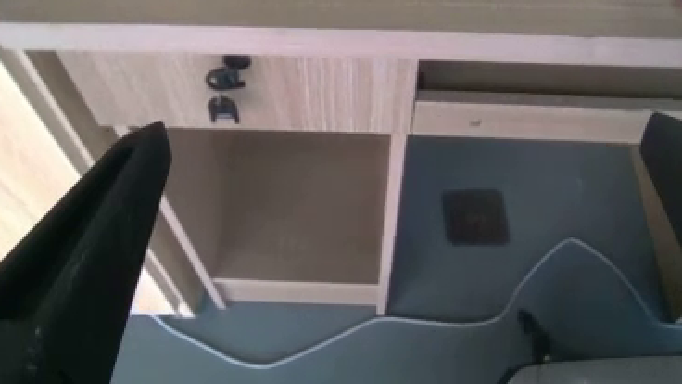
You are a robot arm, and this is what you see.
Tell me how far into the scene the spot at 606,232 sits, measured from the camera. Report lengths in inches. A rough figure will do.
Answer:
Close to 45 in.
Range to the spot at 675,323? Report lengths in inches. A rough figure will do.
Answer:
I'd estimate 42 in.
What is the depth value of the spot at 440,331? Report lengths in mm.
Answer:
1059 mm, roughly.
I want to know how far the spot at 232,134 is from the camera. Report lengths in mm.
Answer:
Its depth is about 1045 mm.
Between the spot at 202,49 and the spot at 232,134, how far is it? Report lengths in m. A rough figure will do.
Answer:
0.58 m
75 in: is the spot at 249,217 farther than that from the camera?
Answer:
No
